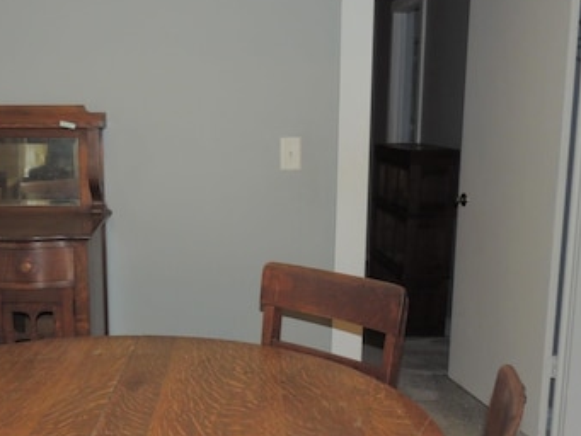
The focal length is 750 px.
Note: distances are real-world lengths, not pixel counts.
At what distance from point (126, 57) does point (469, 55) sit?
5.79ft

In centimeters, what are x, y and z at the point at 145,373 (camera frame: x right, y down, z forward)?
(-30, 32, 151)

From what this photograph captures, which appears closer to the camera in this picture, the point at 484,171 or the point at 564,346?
the point at 564,346

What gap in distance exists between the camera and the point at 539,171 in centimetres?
301

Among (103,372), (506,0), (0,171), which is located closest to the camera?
(103,372)

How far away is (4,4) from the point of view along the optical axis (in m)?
2.54

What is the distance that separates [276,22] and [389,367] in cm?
143

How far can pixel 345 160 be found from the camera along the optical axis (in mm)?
2736

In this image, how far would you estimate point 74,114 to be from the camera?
2.54 meters

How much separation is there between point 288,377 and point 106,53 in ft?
5.06

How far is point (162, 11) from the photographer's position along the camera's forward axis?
261 cm

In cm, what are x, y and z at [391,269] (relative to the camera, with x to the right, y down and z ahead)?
(61, 32, 469)

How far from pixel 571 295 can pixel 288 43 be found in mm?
1404

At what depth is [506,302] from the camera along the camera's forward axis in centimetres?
325

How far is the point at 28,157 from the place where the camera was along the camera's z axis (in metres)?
2.61

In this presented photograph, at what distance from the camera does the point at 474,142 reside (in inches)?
141

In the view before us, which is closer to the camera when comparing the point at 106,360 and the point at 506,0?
the point at 106,360

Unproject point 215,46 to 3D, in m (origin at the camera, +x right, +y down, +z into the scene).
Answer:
(-0.27, -0.60, 2.65)

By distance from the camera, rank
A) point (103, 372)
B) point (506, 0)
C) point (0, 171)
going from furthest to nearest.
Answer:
point (506, 0) > point (0, 171) > point (103, 372)

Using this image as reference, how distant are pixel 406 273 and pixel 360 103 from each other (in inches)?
76.0

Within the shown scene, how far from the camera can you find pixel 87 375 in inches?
58.5

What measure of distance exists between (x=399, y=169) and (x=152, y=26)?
7.70 feet
